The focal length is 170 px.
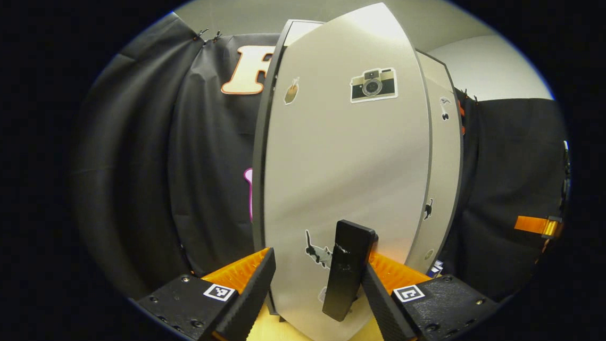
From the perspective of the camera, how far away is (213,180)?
0.560 metres

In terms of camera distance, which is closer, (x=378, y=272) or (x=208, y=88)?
(x=378, y=272)

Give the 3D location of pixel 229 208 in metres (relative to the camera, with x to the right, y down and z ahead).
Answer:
(-0.278, 0.156, 0.577)

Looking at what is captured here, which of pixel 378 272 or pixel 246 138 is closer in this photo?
pixel 378 272

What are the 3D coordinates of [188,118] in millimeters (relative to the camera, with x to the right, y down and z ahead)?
(-441, -228, 515)

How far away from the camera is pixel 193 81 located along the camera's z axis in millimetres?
510

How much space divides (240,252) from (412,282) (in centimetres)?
69.3

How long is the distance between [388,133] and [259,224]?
240mm

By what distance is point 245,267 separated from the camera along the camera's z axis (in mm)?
98

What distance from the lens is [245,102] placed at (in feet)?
1.846

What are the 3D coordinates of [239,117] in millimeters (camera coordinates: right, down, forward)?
(-234, -220, 565)

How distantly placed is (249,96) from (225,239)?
0.635 meters

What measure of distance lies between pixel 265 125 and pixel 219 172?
0.400m

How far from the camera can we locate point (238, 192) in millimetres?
579

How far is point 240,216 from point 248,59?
738 mm

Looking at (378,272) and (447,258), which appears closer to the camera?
(378,272)

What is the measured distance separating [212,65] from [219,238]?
0.840 meters

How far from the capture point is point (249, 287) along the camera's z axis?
0.241ft

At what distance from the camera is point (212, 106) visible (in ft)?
1.777

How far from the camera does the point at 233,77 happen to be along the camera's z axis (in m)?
0.553

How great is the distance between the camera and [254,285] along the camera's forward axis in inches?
3.09
